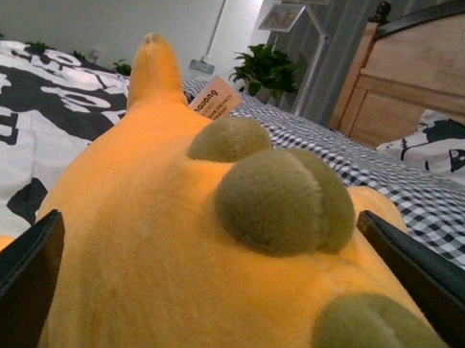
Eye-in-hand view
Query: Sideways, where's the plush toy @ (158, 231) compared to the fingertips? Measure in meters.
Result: Probably 0.012 m to the left.
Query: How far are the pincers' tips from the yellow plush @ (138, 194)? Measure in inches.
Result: Around 0.8 in, I'd say.
